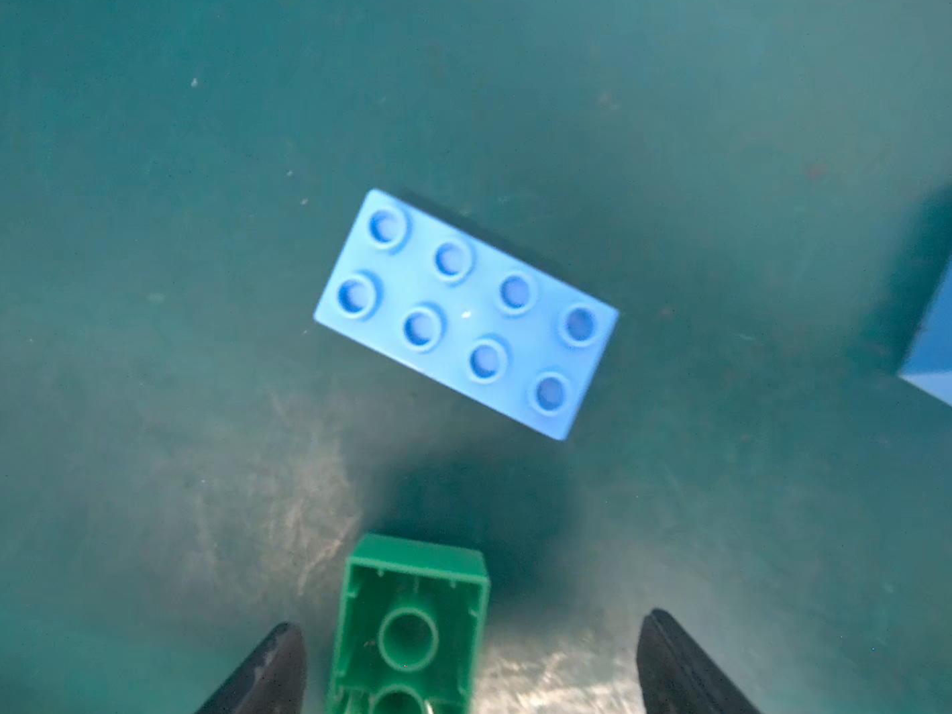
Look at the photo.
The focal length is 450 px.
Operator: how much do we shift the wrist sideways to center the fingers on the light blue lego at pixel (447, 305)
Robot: 0.2 centimeters left
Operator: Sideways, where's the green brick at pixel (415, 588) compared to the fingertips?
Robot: 1.0 centimeters left
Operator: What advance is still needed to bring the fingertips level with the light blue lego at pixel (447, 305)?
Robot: 3.9 centimeters
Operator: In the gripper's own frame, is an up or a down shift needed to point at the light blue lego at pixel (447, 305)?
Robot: up
